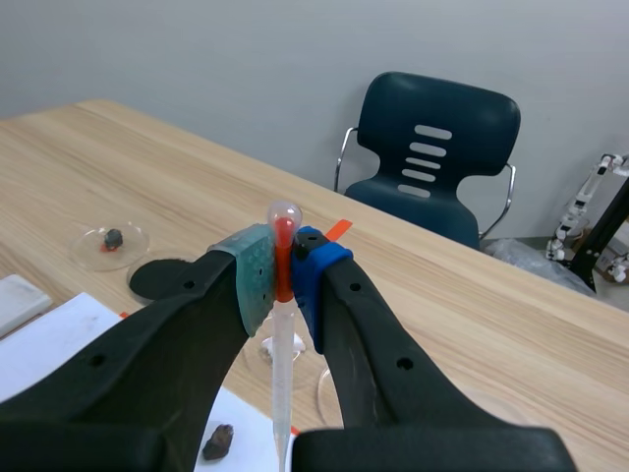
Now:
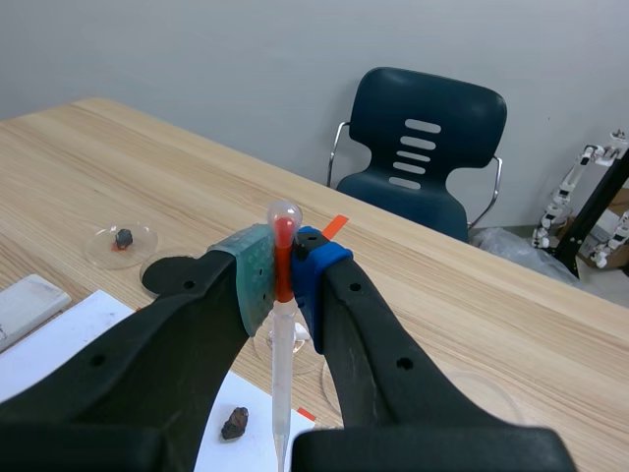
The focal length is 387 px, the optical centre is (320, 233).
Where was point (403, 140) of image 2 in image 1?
[412, 146]
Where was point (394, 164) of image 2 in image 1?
[403, 171]
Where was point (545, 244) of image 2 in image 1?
[560, 256]
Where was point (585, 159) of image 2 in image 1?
[602, 169]
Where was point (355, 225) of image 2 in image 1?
[360, 230]
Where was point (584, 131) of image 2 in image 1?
[601, 139]
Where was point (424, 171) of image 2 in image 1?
[434, 179]
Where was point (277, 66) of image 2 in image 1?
[285, 70]
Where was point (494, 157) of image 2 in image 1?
[507, 165]
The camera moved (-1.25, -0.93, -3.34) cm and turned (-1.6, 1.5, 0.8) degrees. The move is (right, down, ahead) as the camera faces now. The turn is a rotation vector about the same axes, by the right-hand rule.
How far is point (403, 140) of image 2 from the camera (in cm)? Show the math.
In image 1: (412, 146)
Lens distortion: small
With the camera's turn undone = (412, 146) rotated by (1.6, -1.5, -0.8) degrees = (401, 134)
Shift in y = 134 - 140 = -6 px, too small to triangulate
Depth: about 121.9 cm
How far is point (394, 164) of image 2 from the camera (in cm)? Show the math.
In image 1: (403, 171)
Lens distortion: small
With the camera's turn undone = (403, 171) rotated by (1.6, -1.5, -0.8) degrees = (392, 159)
Shift in y = 159 - 164 = -5 px, too small to triangulate
Depth: about 129.6 cm
